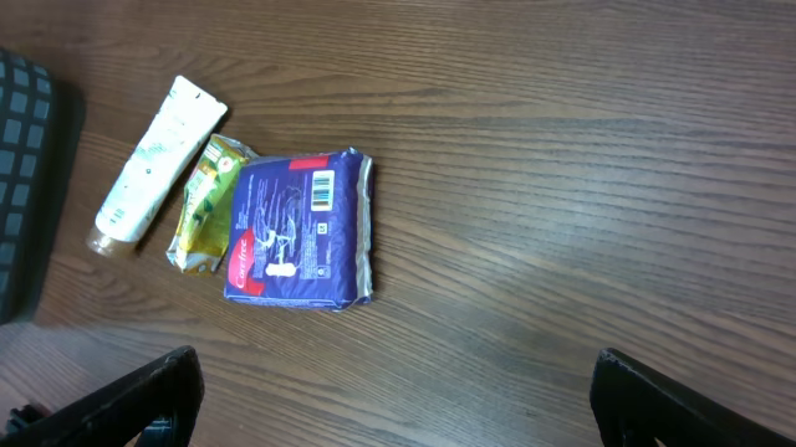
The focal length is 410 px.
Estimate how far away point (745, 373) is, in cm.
26.1
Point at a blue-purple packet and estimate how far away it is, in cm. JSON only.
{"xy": [300, 231], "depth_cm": 32.4}
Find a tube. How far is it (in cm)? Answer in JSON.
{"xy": [189, 116], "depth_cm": 42.7}
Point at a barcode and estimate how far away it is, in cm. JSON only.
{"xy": [321, 175], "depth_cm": 32.5}
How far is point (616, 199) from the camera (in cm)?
29.7
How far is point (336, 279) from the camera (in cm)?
31.2
